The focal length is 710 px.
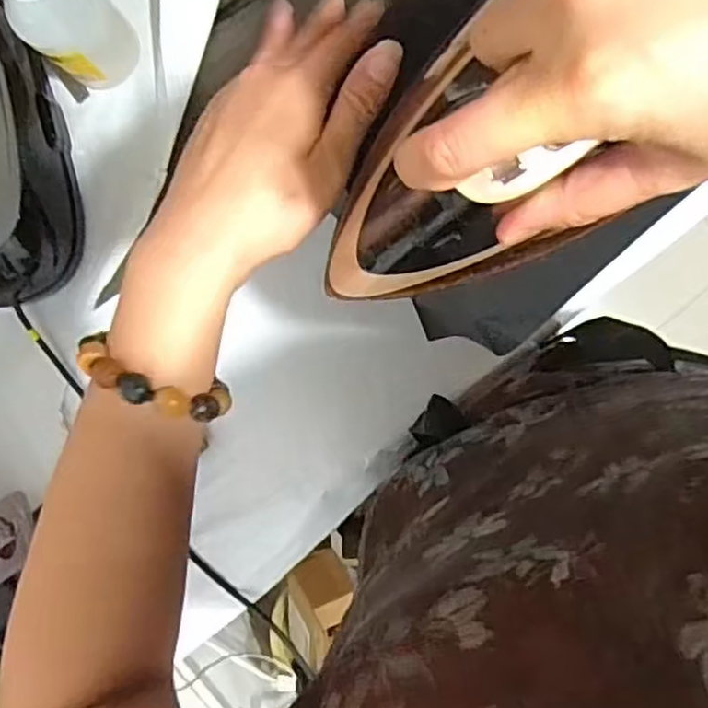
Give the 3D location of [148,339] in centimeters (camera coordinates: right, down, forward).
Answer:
(-9.1, -0.7, 30.5)

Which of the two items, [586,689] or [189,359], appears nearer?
[586,689]

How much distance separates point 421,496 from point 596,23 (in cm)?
30.3

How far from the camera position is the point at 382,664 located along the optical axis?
244mm

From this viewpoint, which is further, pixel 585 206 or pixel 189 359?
pixel 189 359

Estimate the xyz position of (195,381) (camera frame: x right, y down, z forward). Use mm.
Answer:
(-73, 12, 317)

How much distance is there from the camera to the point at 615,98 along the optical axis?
0.586 ft

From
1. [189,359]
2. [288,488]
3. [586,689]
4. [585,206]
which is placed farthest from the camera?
[288,488]

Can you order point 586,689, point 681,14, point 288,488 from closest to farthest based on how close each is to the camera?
point 681,14 < point 586,689 < point 288,488

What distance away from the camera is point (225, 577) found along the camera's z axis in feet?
2.278

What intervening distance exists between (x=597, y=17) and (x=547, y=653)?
17.9cm

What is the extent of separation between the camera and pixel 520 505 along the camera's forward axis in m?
0.308

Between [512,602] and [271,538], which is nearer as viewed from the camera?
[512,602]

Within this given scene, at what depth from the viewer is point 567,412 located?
388 mm

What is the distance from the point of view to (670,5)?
17.0cm

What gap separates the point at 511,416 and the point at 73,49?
47.7 cm

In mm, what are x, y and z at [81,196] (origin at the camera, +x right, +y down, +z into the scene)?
(-273, -158, 684)

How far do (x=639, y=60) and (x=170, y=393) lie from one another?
214 mm

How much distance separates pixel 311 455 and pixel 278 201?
0.410 meters

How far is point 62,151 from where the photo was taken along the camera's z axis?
659 mm

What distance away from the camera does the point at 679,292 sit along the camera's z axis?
1.353 metres

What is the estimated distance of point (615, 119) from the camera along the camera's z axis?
0.182 meters

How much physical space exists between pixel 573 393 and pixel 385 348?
0.988 feet
